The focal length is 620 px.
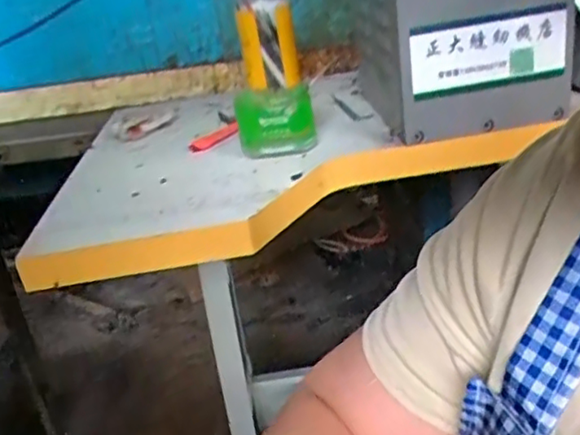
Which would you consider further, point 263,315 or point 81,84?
point 263,315

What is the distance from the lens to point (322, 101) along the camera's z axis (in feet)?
3.027

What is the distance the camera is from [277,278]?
207.9cm

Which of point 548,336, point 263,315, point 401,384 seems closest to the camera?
point 548,336

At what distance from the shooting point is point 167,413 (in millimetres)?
1684

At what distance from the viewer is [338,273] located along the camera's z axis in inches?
86.06

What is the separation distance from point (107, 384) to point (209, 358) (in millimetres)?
348

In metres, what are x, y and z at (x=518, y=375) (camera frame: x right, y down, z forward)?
(0.093, 0.064, 0.251)

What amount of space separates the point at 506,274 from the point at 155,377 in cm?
157.4

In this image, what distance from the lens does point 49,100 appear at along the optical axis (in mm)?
1304

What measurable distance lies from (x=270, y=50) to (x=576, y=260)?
0.745 metres

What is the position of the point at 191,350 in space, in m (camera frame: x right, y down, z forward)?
(-0.292, 0.396, 1.830)

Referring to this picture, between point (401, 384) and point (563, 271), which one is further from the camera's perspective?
point (401, 384)

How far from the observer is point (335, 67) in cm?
127.1

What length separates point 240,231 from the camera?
600mm

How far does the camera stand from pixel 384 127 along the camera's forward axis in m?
0.779

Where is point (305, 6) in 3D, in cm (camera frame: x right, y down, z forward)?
(3.0, -39.5, 115.6)

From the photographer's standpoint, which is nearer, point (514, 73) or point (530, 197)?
point (530, 197)

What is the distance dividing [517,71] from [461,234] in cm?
43.9

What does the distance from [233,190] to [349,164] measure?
135mm

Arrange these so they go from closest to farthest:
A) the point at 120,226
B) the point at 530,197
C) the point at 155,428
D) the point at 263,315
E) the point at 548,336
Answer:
the point at 548,336, the point at 530,197, the point at 120,226, the point at 155,428, the point at 263,315

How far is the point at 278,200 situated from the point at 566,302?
411 mm

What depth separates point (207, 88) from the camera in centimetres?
121.6
